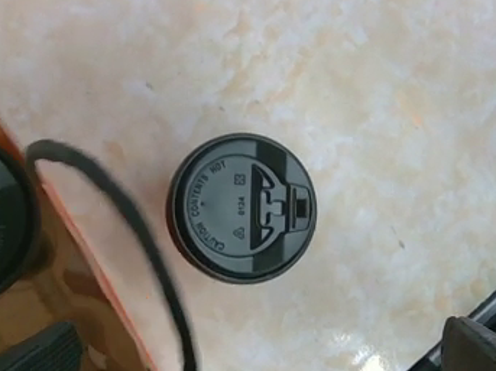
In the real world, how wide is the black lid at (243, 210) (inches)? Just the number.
3.4
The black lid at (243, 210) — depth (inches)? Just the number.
14.2
